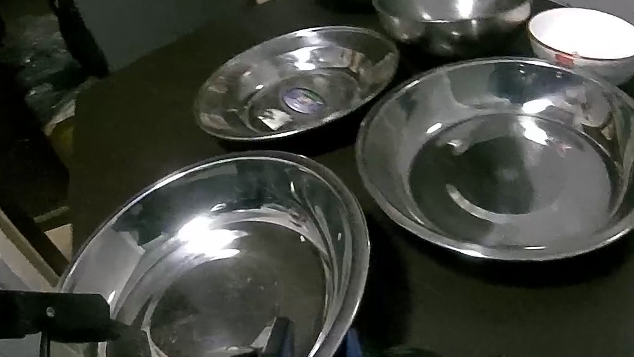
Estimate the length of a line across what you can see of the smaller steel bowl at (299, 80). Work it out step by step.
Real size ≈ 15.3 cm
Opposite edges: (195, 113), (397, 51)
Size in the image = √((397 − 195)² + (113 − 51)²) = 211 px
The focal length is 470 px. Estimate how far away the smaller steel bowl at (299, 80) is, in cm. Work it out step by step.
Depth = focal length × real size ÷ size in the image = 470 × 15.3 ÷ 211 = 34.1 cm
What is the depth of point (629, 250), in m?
0.18
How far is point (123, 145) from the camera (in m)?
0.37
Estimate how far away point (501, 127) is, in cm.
25.0
